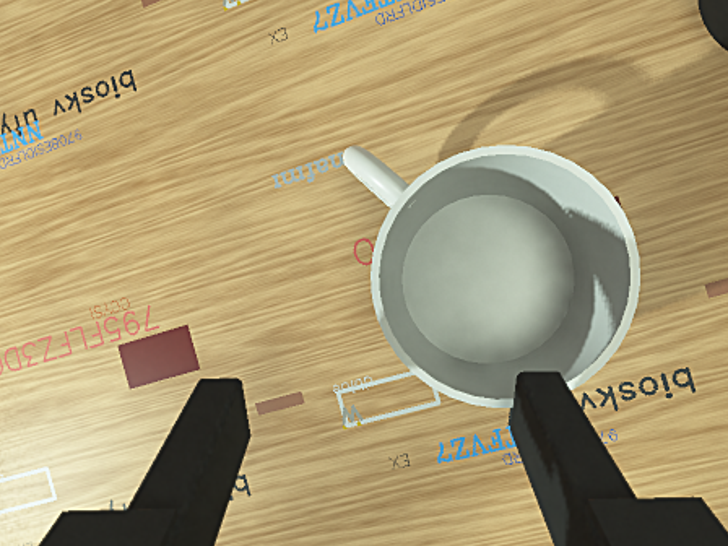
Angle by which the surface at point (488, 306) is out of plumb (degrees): 90°
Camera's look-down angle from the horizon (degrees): 79°
